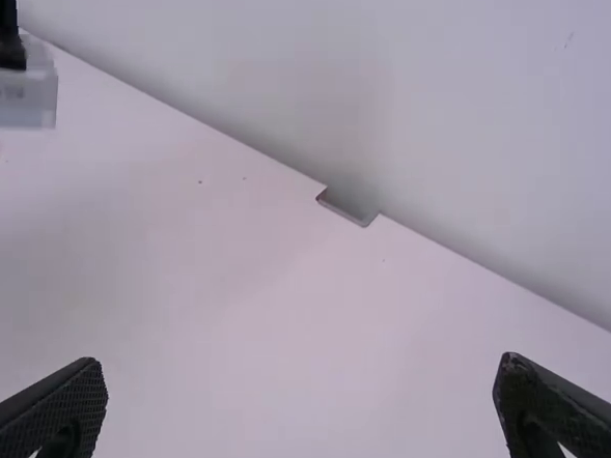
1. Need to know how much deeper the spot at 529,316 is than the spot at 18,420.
~29.6 centimetres
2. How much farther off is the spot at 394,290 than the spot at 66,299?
~4.9 centimetres
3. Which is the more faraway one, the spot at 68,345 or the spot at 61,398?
The spot at 68,345
